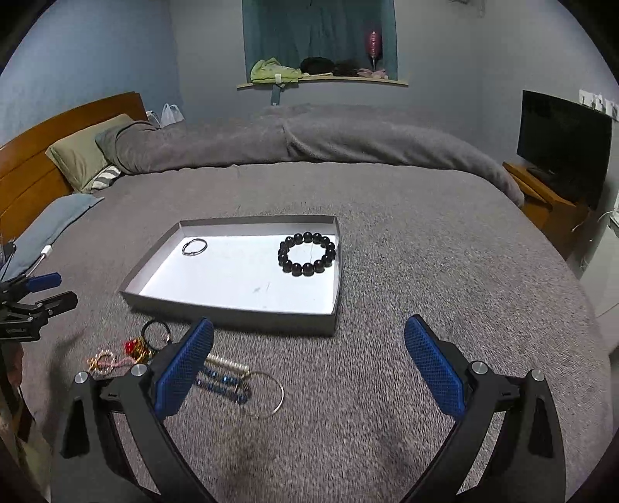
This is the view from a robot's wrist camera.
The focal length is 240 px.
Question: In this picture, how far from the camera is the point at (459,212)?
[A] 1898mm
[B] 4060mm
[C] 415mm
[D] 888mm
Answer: C

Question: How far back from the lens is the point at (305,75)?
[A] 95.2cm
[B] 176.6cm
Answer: B

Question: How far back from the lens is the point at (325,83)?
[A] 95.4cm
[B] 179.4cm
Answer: B

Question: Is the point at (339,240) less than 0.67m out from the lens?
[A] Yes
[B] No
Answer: A

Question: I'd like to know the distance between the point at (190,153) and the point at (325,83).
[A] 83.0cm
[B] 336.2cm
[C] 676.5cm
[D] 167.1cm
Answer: D

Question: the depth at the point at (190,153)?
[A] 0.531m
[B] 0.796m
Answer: B

